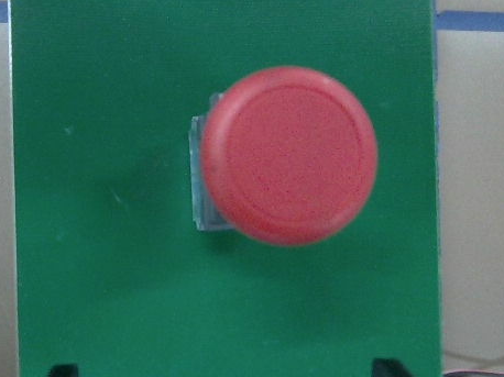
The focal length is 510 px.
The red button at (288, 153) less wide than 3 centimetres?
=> no
